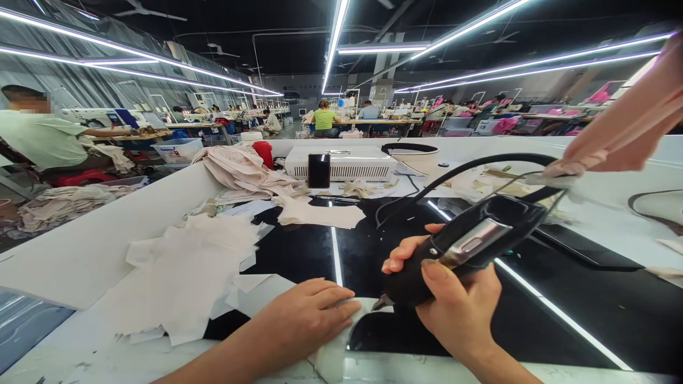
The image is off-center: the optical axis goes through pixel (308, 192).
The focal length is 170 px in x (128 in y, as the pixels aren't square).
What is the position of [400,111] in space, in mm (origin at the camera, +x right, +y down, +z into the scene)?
(1616, -1877, 2904)

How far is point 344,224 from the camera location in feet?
1.284

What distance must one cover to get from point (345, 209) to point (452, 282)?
33.0 centimetres

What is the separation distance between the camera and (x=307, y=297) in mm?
204

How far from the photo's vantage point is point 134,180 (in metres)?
1.622

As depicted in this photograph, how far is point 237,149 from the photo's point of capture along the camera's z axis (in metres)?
0.565

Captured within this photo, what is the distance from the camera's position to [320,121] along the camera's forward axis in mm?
2649

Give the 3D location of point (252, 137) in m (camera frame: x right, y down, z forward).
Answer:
(-0.247, -0.319, 0.726)

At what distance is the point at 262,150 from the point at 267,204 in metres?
0.323

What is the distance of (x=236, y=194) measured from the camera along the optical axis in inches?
21.63

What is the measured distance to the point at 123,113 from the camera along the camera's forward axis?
5.989 ft

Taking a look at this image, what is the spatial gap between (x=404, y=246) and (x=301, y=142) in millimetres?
749

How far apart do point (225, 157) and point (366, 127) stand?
339.3cm

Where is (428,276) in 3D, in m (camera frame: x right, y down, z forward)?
(0.091, 0.086, 0.125)

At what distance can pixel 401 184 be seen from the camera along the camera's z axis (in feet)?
1.972

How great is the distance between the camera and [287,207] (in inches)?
17.18
